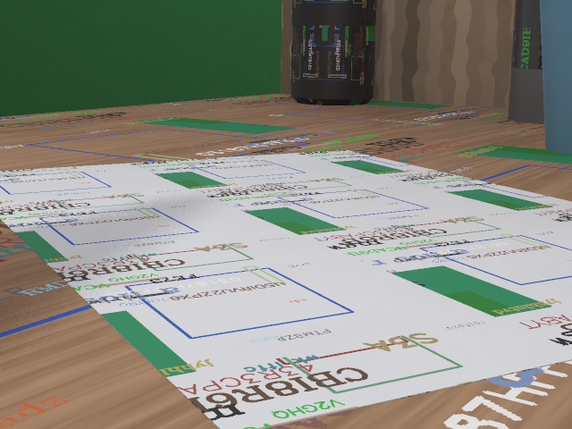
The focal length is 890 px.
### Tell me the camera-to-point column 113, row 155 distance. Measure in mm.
469

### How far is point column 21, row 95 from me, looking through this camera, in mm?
3951

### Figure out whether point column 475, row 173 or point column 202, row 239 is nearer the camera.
point column 202, row 239

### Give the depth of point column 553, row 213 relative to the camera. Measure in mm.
331

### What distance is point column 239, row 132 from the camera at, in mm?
579

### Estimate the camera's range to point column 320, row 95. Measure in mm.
792

